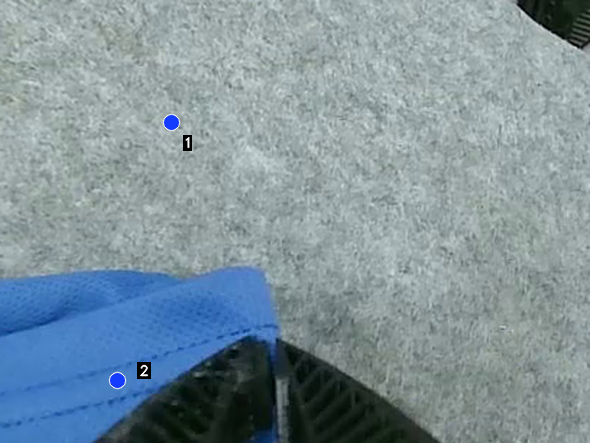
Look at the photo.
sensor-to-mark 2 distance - 15 cm
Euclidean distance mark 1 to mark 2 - 10 cm
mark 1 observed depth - 22 cm
